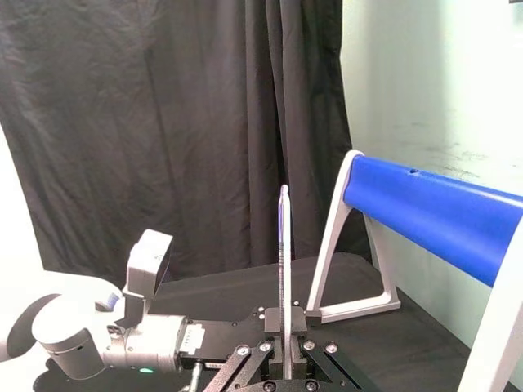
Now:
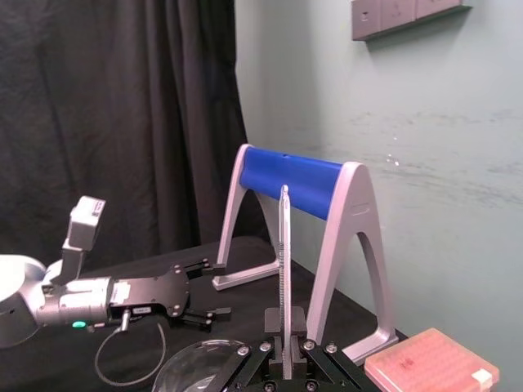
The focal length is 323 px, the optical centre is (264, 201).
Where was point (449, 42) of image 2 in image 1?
out of view
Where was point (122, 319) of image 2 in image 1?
[192, 374]
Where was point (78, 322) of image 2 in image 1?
[145, 369]
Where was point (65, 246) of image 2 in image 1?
[126, 291]
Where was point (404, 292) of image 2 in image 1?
out of view
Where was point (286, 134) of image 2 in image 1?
[398, 131]
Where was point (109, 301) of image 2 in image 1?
[178, 350]
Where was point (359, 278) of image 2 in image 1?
hidden
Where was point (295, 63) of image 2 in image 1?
[415, 44]
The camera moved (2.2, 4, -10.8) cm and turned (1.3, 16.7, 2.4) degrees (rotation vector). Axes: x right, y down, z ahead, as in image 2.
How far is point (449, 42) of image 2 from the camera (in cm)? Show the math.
In image 1: out of view, so can't triangulate
Estimated depth ≈ 59.7 cm
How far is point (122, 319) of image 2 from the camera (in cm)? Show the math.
In image 1: (192, 374)
Lens distortion: small
Without the rotation = (192, 374) rotated by (-1.3, -16.7, -2.4) degrees = (90, 410)
Disparity in y = 410 - 319 = 91 px
Pixels from centre = 410 - 201 = 209 px
Depth = (focal length × move down - pixels from centre × move ahead) / disparity = (323 × 4 - 209 × (-10.8)) / 91 = (1292 - (-2257.2)) / 91 = 3549.2 / 91 = 39.0 cm
